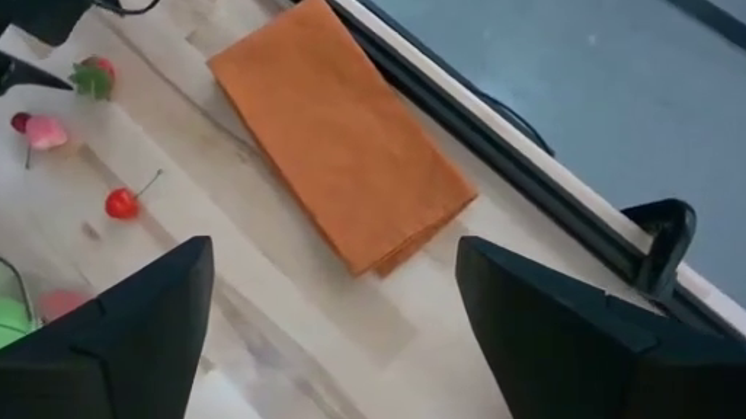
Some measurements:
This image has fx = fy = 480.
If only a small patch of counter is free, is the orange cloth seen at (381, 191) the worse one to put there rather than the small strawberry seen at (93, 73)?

Yes

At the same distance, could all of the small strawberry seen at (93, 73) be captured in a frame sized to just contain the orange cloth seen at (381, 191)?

Yes

